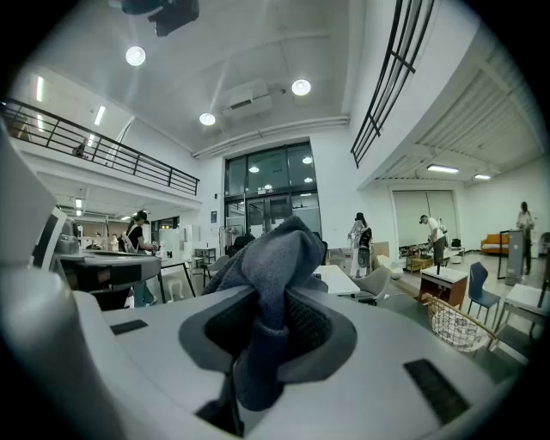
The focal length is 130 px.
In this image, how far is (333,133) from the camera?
3.707 metres

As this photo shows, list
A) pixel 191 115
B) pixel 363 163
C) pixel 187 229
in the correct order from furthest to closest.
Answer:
pixel 187 229 > pixel 191 115 > pixel 363 163

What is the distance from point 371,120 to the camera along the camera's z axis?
1.959 m

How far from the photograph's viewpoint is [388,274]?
807 millimetres

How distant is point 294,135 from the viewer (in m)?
4.046

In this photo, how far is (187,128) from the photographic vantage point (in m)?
3.642

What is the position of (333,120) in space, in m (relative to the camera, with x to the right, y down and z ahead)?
(2.054, -3.457, 3.448)

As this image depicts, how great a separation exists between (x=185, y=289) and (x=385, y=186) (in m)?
5.976

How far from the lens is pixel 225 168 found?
497.9cm

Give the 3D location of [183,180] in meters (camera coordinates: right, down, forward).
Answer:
(-3.340, -1.654, 4.236)

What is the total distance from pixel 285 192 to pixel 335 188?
1.587 metres

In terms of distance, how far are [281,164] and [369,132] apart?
295.6 cm

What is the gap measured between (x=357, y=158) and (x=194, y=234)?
618.1cm

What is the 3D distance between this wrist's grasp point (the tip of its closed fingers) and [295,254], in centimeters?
3.8

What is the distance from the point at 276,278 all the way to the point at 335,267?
1361 mm

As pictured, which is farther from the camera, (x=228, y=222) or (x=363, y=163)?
(x=228, y=222)

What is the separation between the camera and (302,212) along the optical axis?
4138 millimetres

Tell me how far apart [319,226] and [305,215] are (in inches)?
22.24

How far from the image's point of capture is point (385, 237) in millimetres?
3117

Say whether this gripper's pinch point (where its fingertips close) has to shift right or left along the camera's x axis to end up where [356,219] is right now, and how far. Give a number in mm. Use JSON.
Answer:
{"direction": "right", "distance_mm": 2013}

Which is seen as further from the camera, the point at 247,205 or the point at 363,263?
the point at 247,205

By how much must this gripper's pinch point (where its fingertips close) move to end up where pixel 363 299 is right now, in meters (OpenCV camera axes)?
(0.675, 0.503, 0.649)

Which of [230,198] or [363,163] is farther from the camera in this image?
[230,198]

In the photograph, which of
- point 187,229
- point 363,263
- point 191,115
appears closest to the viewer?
point 363,263

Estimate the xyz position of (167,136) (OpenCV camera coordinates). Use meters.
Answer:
(-3.688, -3.089, 3.314)

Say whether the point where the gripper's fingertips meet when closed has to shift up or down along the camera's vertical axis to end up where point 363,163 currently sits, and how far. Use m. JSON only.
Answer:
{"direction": "up", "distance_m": 1.591}

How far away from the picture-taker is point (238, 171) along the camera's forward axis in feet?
16.219
